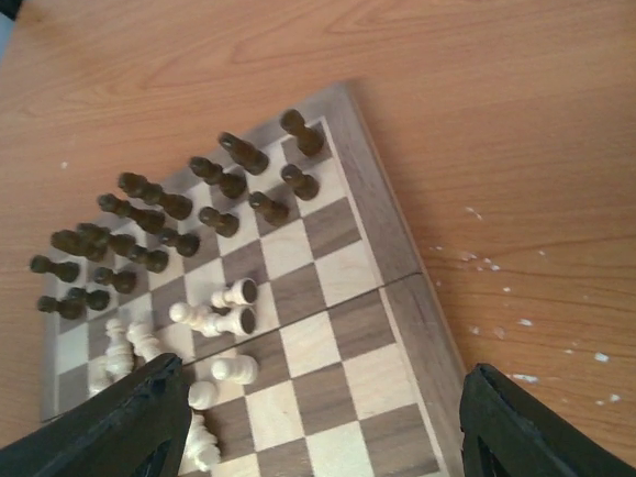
Lateral shift needed to align the end effector with the pale pawn at <241, 370> in cm? left 4.7 centimeters
offset fingertips→the small brown-and-cream checked wooden board at <348, 412>, gripper frame, all three axes
(in cm) right 1.1 centimeters; down 10.5 centimeters; forward 7.8 centimeters
How far back from the lens is the pale pawn at <241, 370> in cm? 23.2 centimeters
